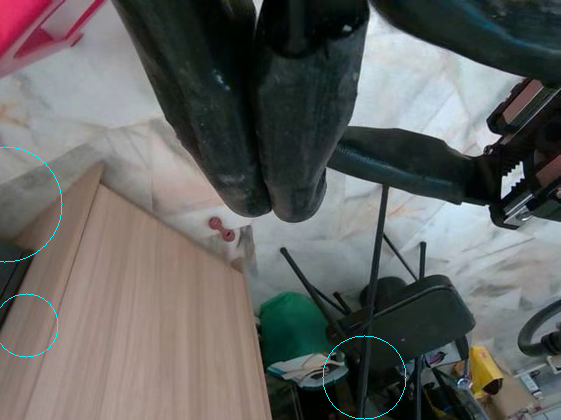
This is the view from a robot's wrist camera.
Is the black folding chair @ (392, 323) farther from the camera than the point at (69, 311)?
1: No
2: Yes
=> 2
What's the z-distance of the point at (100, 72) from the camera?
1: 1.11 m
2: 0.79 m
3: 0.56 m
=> 2
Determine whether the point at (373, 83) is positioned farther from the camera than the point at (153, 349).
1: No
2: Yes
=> 2
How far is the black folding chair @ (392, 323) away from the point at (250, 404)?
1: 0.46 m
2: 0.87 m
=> 1
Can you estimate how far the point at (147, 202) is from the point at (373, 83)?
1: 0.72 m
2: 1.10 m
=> 1
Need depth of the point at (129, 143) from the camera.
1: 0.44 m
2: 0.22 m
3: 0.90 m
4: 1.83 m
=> 3
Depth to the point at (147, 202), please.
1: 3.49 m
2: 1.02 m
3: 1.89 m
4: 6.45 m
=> 2
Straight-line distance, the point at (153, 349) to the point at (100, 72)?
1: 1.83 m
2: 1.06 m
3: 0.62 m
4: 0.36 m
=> 3
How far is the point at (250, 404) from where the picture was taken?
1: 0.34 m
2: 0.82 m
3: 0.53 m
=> 2
